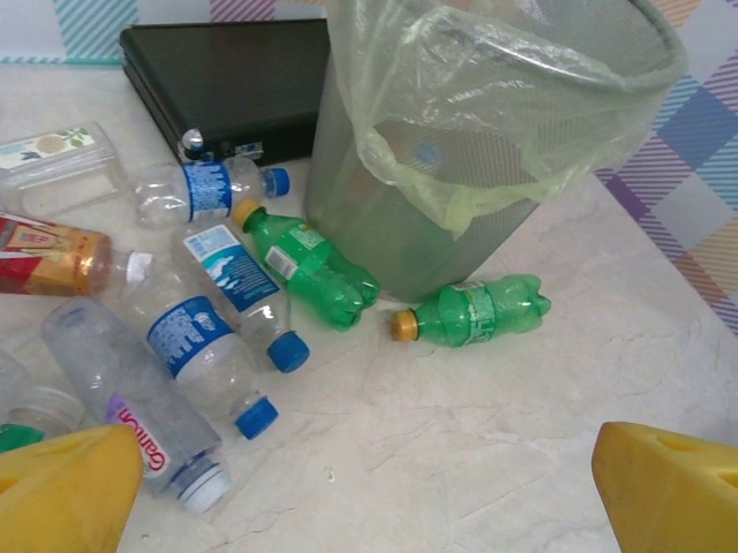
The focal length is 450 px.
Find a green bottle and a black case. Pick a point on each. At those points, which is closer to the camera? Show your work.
Green bottle: at (465, 313), depth ≈ 42.7 cm
Black case: at (226, 89), depth ≈ 49.4 cm
Comparison: 42.7 < 49.4
Closer: green bottle
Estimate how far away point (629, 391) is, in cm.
49.9
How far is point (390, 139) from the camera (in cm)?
28.9
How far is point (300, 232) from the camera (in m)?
0.417
